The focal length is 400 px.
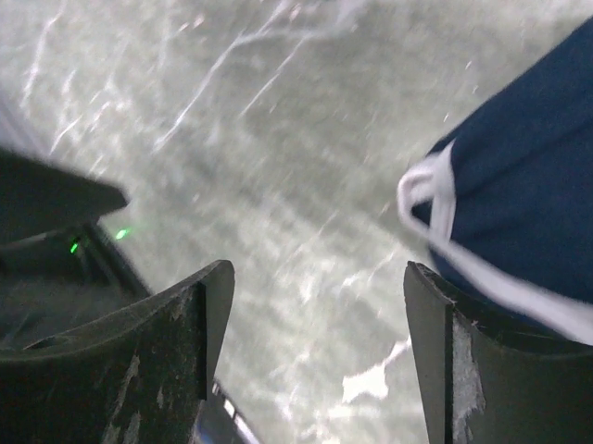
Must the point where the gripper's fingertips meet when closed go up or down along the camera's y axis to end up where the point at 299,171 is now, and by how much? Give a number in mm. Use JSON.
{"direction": "up", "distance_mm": 43}

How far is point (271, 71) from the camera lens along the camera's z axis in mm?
196

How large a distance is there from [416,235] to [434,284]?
0.191ft

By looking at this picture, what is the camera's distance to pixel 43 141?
1.312 feet

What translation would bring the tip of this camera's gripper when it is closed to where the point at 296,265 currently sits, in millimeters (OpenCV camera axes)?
(-8, 5, 71)

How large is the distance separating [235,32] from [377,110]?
9.0cm

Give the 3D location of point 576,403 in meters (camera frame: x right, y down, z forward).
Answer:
(0.036, 0.023, 0.048)

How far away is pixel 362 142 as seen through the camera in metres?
0.173

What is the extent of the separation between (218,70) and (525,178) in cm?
16.4

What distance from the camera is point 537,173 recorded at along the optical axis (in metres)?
0.123

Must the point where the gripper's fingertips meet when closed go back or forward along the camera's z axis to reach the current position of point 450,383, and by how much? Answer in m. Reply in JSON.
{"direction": "back", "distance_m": 0.060}

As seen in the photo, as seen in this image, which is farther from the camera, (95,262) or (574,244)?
(95,262)

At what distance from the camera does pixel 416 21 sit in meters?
0.145

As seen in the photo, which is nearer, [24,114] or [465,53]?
[465,53]

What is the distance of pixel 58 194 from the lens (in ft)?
0.699

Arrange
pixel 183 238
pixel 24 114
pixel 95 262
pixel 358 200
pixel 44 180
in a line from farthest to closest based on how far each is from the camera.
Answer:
pixel 24 114
pixel 95 262
pixel 183 238
pixel 44 180
pixel 358 200

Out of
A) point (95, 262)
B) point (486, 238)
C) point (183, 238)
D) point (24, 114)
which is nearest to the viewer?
point (486, 238)

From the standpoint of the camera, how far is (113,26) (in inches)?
10.73

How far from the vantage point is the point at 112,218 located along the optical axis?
1.145 feet

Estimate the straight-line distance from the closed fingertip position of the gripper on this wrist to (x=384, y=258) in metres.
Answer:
0.045

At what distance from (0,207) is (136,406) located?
0.562 feet

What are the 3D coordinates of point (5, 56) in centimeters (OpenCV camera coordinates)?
(-27.2, -15.6, 40.1)

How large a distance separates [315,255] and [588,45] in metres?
0.144

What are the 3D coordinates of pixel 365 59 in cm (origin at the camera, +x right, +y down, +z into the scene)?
(2.8, -6.7, 16.2)

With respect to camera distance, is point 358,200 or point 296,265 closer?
point 358,200

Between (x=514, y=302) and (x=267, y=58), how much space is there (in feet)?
0.501

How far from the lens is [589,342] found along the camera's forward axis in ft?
0.376
